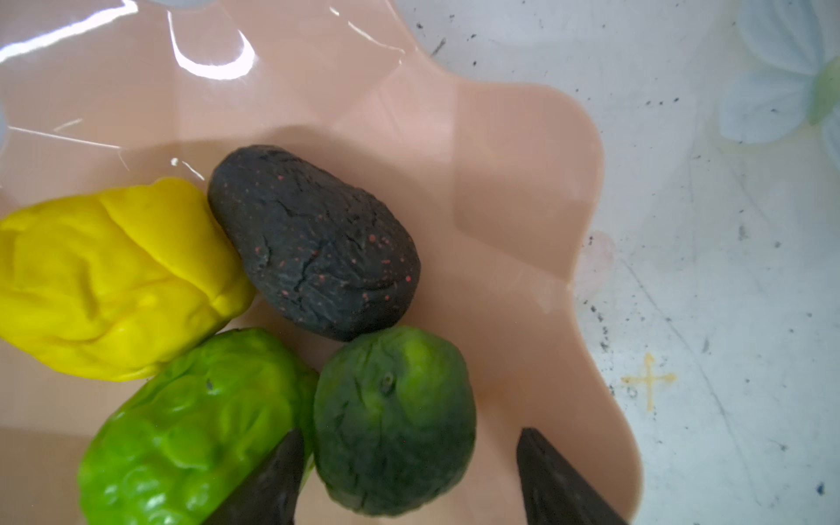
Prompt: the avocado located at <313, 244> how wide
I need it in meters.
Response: 0.049 meters

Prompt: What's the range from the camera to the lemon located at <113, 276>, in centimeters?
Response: 8.7 centimeters

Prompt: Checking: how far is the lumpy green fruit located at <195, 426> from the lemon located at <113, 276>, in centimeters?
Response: 4.8 centimeters

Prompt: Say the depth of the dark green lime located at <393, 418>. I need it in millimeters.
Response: 78 millimeters

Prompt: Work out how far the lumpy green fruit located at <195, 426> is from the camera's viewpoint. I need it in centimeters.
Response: 8.2 centimeters

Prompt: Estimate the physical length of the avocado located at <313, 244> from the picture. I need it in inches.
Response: 3.2 inches

